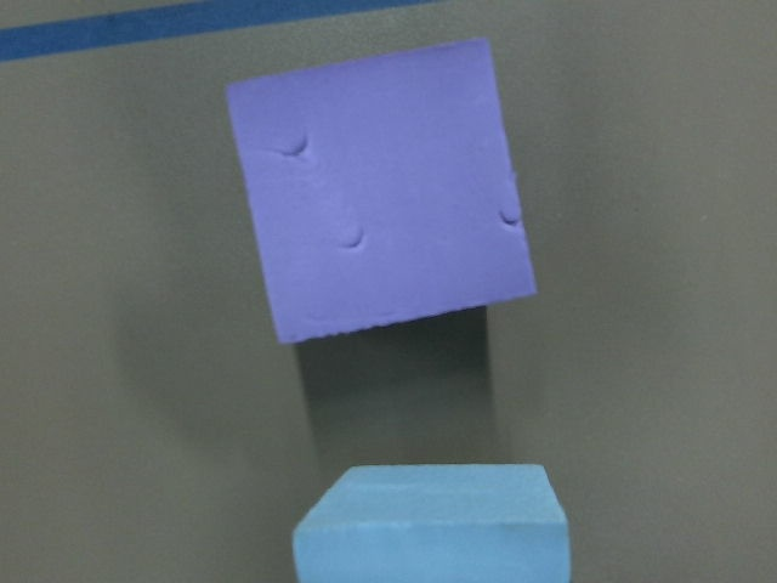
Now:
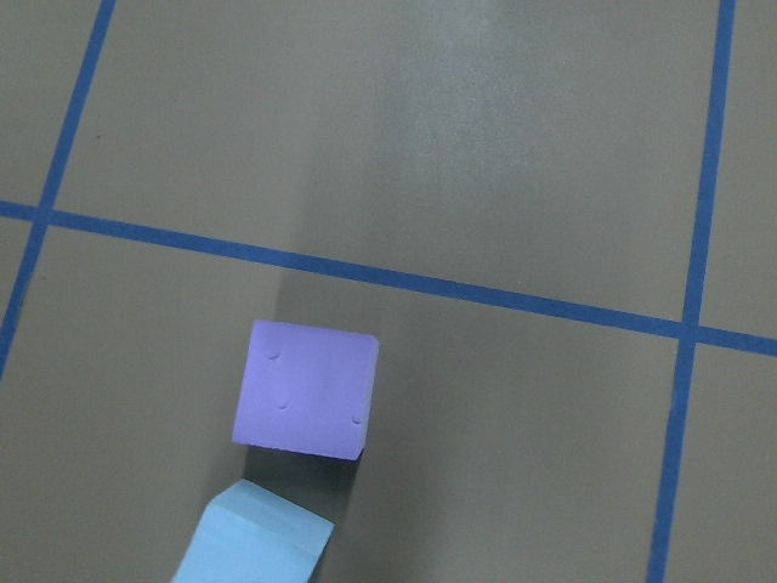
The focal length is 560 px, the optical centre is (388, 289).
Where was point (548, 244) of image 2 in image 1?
out of view
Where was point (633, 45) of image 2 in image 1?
out of view
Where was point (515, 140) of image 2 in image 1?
out of view
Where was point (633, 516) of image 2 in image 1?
out of view
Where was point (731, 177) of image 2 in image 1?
out of view
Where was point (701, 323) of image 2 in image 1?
out of view
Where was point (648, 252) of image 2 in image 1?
out of view
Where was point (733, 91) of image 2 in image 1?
out of view
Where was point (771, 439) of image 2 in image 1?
out of view
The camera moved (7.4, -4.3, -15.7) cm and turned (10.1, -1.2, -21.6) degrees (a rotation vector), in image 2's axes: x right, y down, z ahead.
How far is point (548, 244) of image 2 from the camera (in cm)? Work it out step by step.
In image 1: out of view, so can't triangulate
Depth ≈ 35.9 cm
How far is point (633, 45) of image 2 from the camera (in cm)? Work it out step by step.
In image 1: out of view, so can't triangulate
Depth ≈ 37.6 cm
